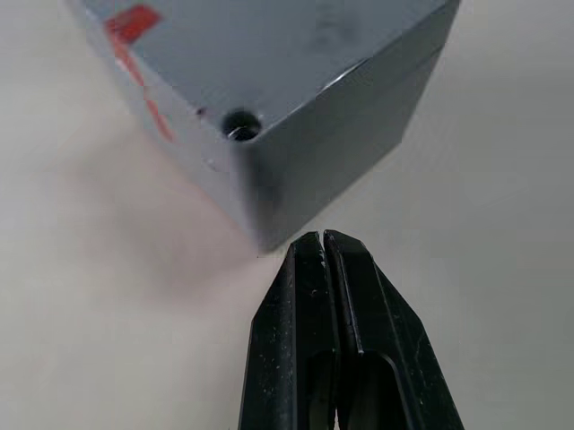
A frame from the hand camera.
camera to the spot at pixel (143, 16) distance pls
8.0 cm or so.
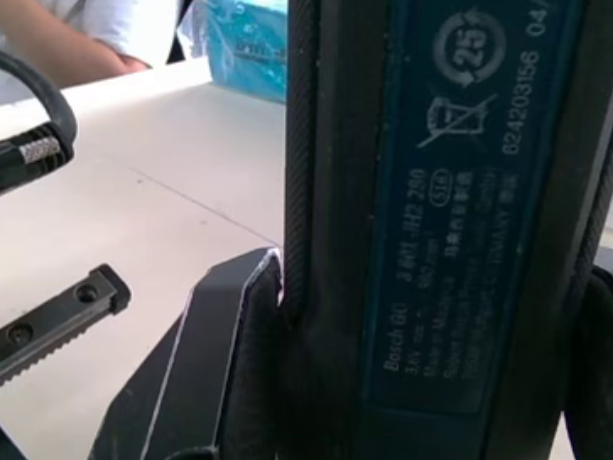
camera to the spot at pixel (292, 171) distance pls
7.0 cm or so.
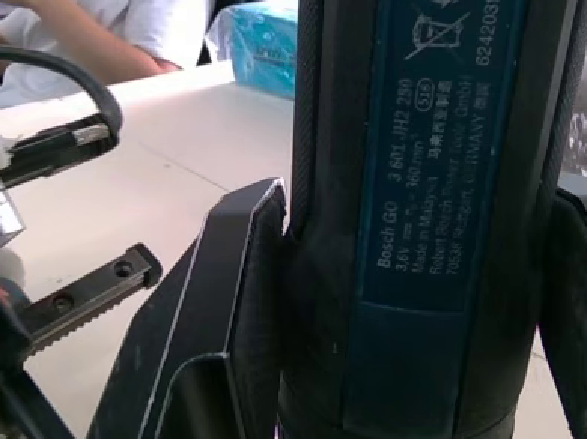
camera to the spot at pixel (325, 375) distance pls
8.2 cm or so.
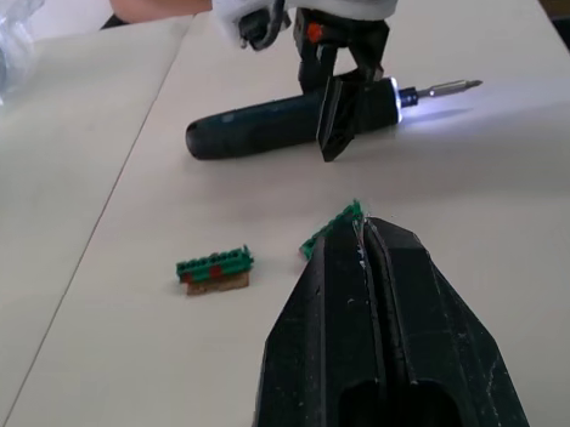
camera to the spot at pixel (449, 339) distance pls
6.1 cm or so.
